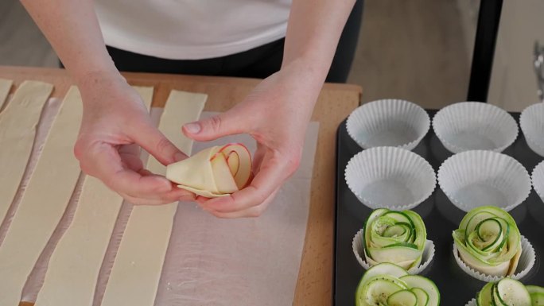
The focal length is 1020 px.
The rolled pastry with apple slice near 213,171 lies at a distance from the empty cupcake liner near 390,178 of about 17 centimeters.
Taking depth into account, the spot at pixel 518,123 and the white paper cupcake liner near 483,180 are 6 centimeters apart.
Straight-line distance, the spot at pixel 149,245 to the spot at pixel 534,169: 30 centimeters.
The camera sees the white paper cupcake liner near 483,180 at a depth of 79 centimeters.
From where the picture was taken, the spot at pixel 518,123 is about 81 centimeters away.
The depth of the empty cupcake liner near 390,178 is 80 centimeters.
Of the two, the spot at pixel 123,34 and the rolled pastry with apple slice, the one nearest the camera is the rolled pastry with apple slice.
